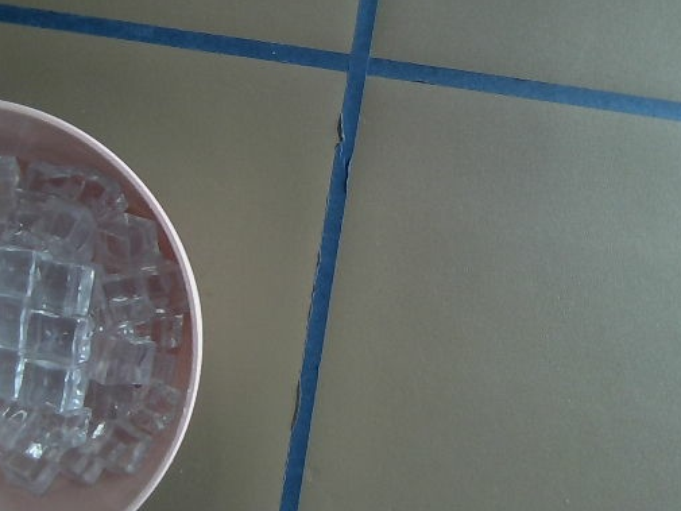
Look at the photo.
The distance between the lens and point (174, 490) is 35 cm.
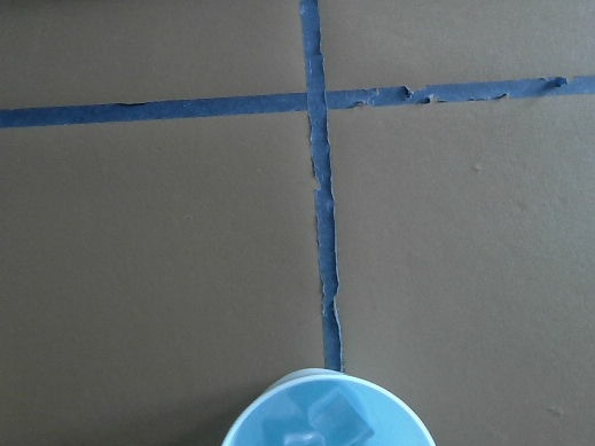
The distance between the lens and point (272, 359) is 26 cm.
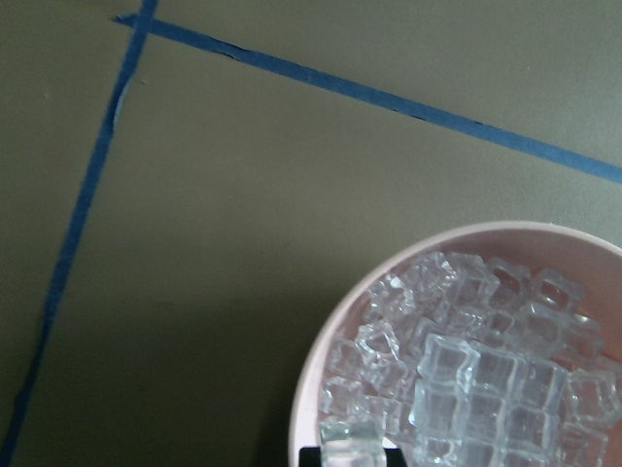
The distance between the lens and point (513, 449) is 24 cm.
